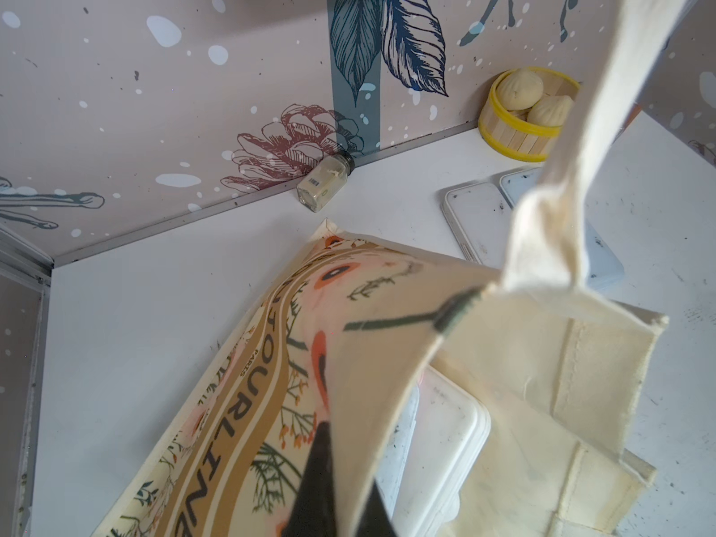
> what's the real distance pixel (332, 39) to pixel (6, 508)
I need it in centimeters. Use a full sentence.
Pixel (6, 508) lies at a distance from pixel (332, 39) of about 71.3 cm.
> Now find how far pixel (500, 193) is from pixel (648, 512). I need it in centimeters. Use a full sentence.
The actual distance between pixel (648, 512) and pixel (500, 193) is close to 39.4 cm.
> need distance pixel (194, 205) to pixel (70, 66)
I need it in centimeters. Use a full sentence.
Measured in 3D, the distance from pixel (194, 205) to pixel (70, 66) is 23.9 cm.
> Pixel (232, 318) or pixel (194, 205), which one's closer? Use a full sentence.
Of pixel (194, 205) and pixel (232, 318), the one in front from the camera's view is pixel (232, 318).
> Estimate the camera's range to pixel (332, 39). I need it in centimeters. Use a full sentence.
The depth of pixel (332, 39) is 41.4 cm.
> Would you say pixel (70, 66) sits under 60 cm away from the camera? (Y/N)
Y
